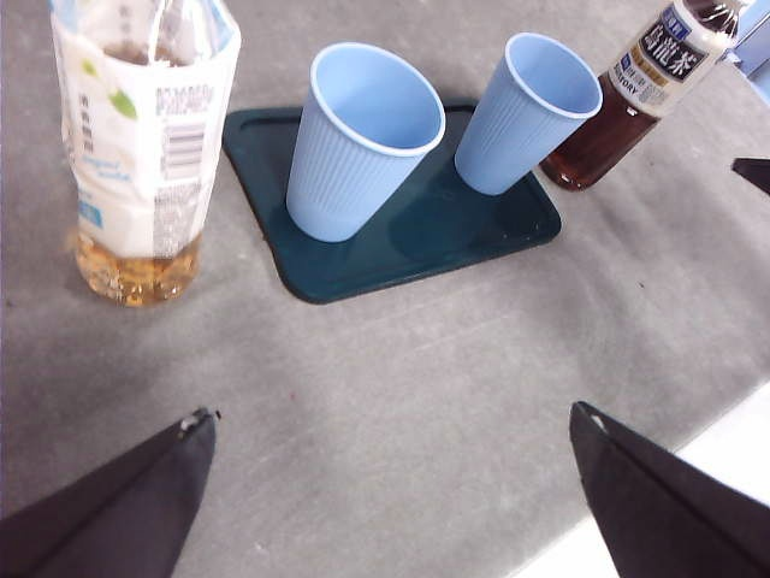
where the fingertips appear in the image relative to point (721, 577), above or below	above
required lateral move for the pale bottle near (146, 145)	left
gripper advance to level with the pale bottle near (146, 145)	10.8 cm
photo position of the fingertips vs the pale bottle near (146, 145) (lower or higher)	lower
